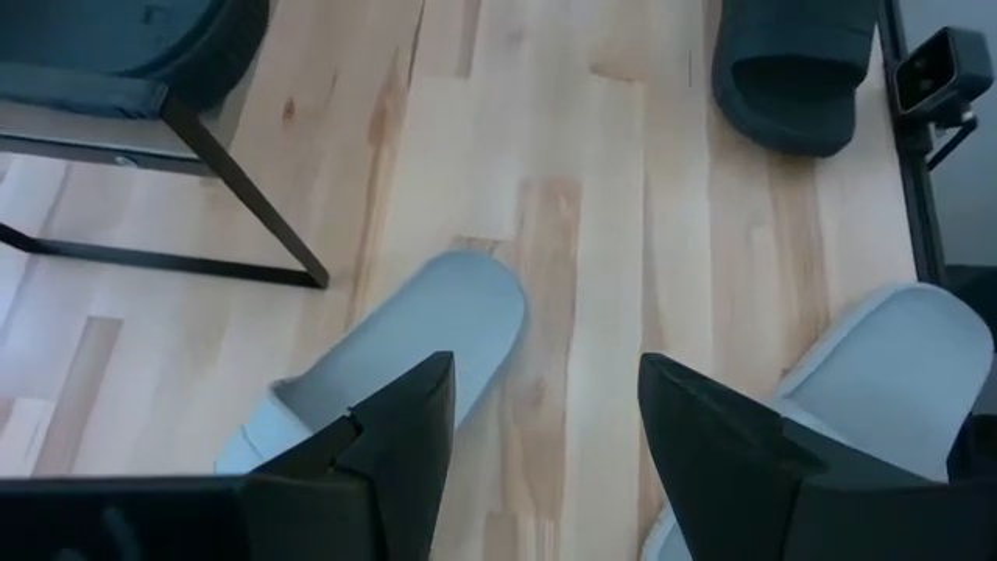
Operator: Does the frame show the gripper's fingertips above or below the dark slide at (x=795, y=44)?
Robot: Below
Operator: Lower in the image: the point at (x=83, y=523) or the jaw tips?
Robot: The point at (x=83, y=523)
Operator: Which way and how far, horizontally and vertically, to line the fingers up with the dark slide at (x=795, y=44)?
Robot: 183 millimetres right; 93 millimetres up
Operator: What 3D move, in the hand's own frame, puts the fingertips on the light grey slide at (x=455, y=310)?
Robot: 39 millimetres left; 60 millimetres down; 179 millimetres forward
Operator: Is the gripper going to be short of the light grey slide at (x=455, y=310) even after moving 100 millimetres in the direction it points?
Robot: Yes
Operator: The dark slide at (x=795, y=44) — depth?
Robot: 331 millimetres
